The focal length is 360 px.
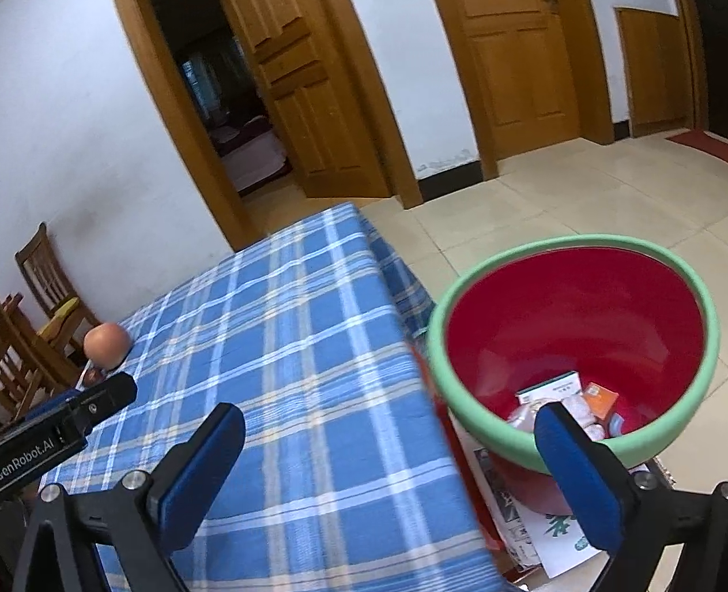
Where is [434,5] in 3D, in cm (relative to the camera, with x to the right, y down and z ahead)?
(28.7, -131.6, 117.7)

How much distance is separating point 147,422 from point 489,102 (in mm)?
2023

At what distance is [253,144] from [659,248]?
3.482 meters

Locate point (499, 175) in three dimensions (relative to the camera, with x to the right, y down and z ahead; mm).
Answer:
(707, -642, 1702)

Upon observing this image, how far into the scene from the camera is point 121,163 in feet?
4.381

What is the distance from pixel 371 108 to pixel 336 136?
0.456 m

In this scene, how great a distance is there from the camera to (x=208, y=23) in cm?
257.5

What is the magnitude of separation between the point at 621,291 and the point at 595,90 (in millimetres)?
2026

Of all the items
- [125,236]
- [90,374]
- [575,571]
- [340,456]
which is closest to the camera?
[340,456]

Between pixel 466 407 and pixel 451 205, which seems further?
pixel 451 205

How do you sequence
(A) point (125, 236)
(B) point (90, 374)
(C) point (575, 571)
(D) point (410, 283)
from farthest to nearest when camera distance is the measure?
1. (A) point (125, 236)
2. (D) point (410, 283)
3. (B) point (90, 374)
4. (C) point (575, 571)

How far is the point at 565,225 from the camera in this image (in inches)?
47.21

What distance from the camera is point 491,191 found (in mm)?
1593

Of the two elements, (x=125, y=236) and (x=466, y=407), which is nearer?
(x=466, y=407)

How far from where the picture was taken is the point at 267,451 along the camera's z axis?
231mm

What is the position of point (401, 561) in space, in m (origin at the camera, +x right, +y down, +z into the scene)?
(0.017, 0.136, 0.144)

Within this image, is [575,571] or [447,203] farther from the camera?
[447,203]

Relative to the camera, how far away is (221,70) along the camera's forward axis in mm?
2969

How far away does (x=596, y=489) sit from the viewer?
0.199ft

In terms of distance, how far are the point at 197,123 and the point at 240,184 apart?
1899mm

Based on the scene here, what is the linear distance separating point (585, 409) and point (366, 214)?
1.663m

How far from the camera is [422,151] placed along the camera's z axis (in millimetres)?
1587

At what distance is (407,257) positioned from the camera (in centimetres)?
140.6
